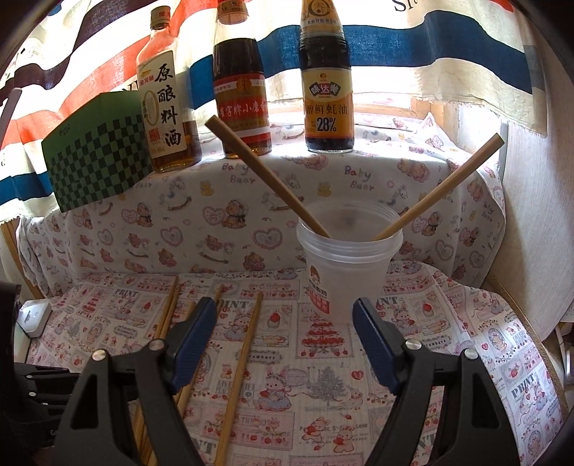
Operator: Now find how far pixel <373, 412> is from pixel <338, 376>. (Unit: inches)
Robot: Around 1.9 inches
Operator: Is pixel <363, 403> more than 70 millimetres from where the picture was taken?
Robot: Yes
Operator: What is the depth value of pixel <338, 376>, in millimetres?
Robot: Around 161 millimetres
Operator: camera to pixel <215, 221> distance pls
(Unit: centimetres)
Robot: Around 25.6 centimetres
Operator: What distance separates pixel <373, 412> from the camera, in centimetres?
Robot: Around 12.5 centimetres
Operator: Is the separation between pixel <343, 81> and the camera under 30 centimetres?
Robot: Yes
